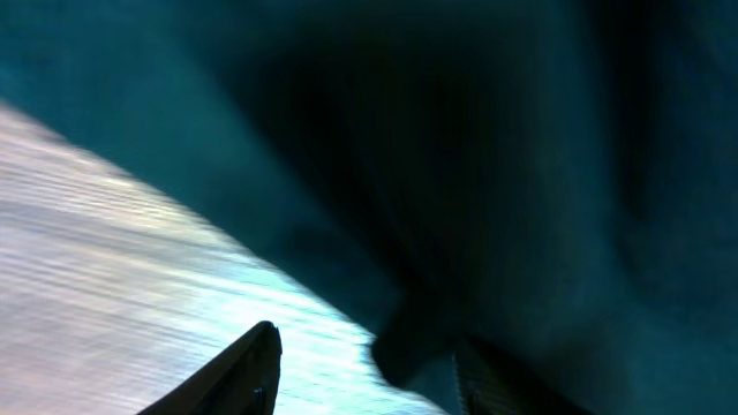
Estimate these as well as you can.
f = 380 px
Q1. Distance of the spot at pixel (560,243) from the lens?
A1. 5 inches.

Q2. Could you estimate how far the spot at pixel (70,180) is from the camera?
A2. 5 inches.

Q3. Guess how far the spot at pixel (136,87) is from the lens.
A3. 5 inches.

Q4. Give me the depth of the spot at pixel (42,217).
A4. 5 inches.

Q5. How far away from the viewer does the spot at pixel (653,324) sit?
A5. 5 inches.

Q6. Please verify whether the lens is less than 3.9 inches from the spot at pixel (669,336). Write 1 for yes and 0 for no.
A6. 0

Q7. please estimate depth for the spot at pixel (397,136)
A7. 5 inches.

